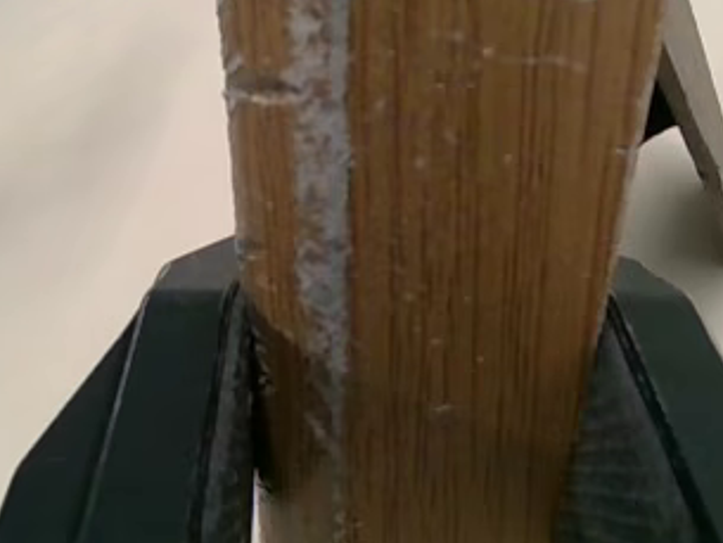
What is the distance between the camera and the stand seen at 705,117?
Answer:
Depth: 118 millimetres.
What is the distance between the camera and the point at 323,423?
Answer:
Depth: 72 millimetres.
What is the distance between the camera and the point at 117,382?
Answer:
Depth: 66 millimetres.
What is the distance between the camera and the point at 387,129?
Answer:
Depth: 62 millimetres.
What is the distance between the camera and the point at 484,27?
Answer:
Depth: 60 millimetres.
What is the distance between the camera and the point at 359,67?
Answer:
Depth: 60 millimetres.
